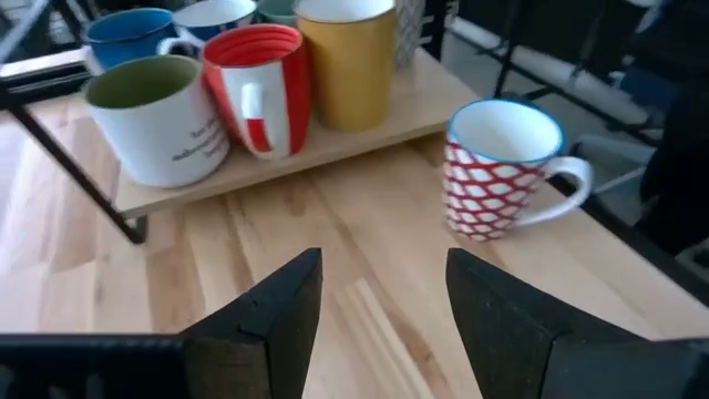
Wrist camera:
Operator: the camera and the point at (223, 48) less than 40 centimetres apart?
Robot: yes
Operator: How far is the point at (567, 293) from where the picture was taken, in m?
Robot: approximately 0.297 metres
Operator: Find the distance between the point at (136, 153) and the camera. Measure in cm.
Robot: approximately 30.2 centimetres
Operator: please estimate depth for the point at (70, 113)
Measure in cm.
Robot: approximately 53.1 centimetres
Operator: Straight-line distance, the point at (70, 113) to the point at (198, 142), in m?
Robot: approximately 0.368 metres
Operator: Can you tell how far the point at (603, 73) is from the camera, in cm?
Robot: approximately 205.2 centimetres
